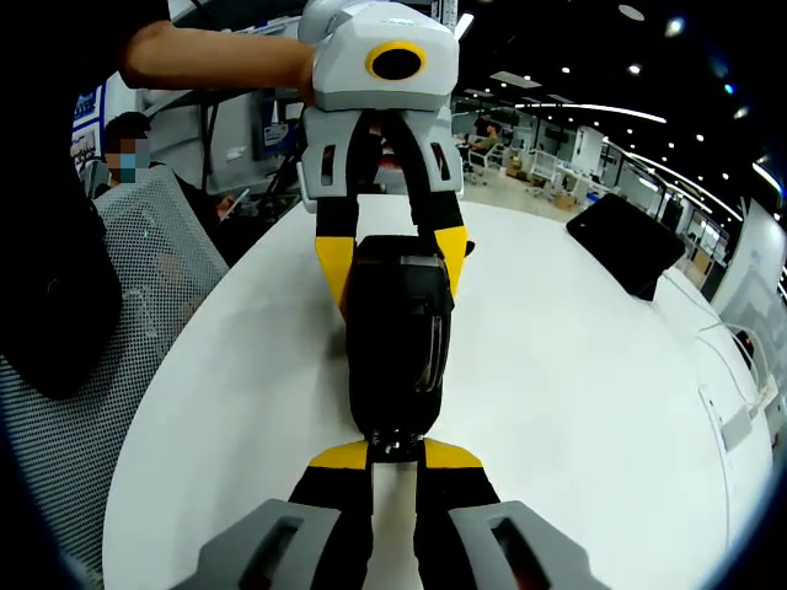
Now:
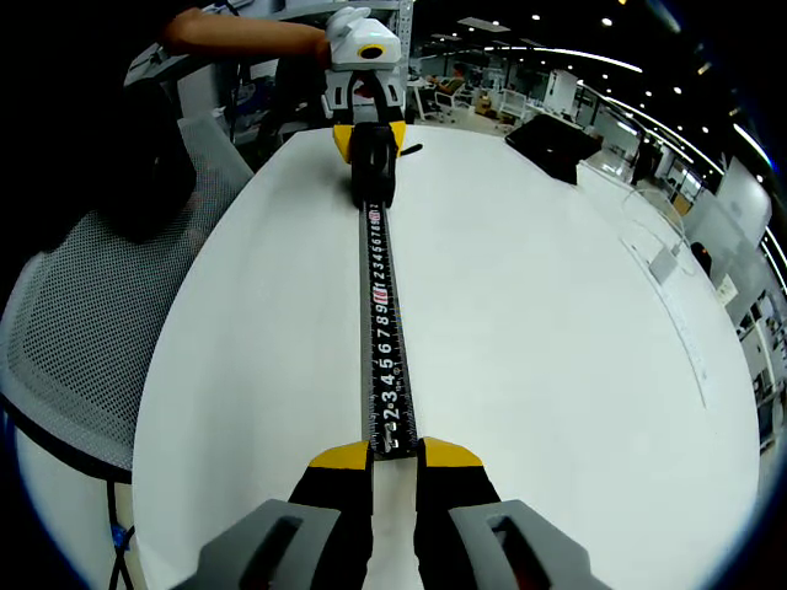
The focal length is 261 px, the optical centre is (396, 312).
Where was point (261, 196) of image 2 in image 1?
[216, 333]
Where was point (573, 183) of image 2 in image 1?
[650, 300]
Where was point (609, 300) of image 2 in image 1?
out of view
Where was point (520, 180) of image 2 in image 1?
[602, 313]
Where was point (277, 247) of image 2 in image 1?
[219, 490]
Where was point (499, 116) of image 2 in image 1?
[530, 178]
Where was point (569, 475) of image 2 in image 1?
out of view
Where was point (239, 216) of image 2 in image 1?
[179, 374]
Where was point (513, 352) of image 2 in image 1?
out of view
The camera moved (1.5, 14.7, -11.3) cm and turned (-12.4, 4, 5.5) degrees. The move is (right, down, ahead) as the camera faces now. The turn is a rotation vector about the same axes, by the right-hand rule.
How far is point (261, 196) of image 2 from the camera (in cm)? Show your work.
Match in image 1: (216, 333)
Lens distortion: too large to triangulate
Depth ~ 28.2 cm
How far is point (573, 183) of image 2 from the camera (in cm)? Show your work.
Match in image 1: (650, 300)
Lens distortion: too large to triangulate
Depth ~ 39.9 cm
